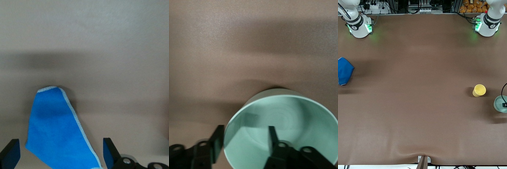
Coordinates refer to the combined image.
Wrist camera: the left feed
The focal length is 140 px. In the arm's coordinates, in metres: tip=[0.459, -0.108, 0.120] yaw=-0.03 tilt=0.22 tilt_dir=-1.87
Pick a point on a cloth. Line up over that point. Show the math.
Cloth: at (59, 136)
Spot straight below the gripper: (68, 100)
Offset right in the picture ≈ -0.020 m
Offset up in the picture ≈ -0.085 m
Picture right, in the arm's axes = (cos(yaw), sin(yaw)) = (cos(-0.03), sin(-0.03)) = (1.000, -0.030)
Picture up, in the arm's axes = (-sin(yaw), cos(yaw)) = (0.030, 1.000)
Move = offset right * picture right + offset up * picture up = -0.020 * (1.000, -0.030) + (-0.085) * (0.030, 1.000) = (-0.023, -0.084) m
New position = tip + move = (0.459, -0.108) + (-0.023, -0.084) = (0.436, -0.192) m
Distance to move = sqrt((-0.023)^2 + (-0.084)^2) = 0.087 m
Lined up already (within 0.02 m)? 0.087 >= 0.02, so no
